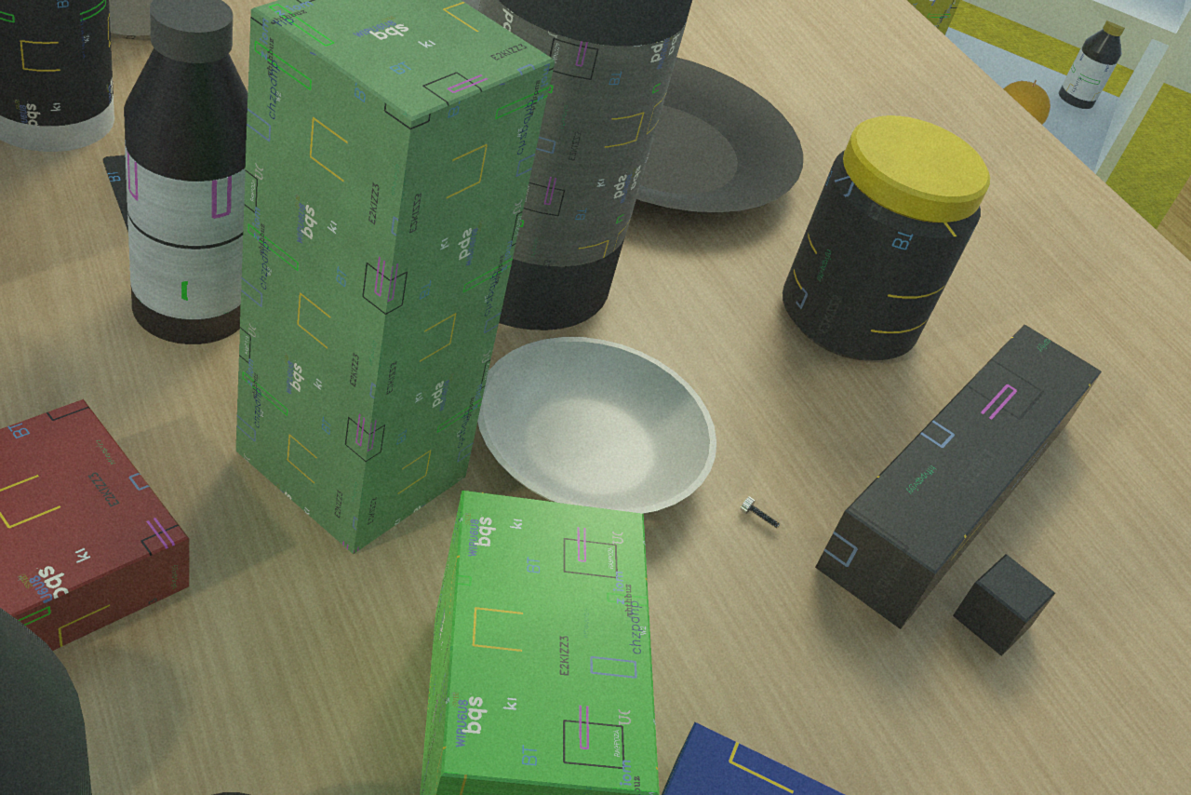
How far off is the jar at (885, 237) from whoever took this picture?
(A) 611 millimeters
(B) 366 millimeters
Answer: (A) 611 millimeters
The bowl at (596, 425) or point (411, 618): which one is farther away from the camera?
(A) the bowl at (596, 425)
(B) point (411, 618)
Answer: (A) the bowl at (596, 425)
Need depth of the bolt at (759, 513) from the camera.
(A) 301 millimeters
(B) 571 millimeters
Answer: (B) 571 millimeters
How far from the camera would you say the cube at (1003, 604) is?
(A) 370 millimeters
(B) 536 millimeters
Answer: (B) 536 millimeters
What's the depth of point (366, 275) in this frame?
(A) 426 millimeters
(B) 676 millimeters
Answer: (A) 426 millimeters
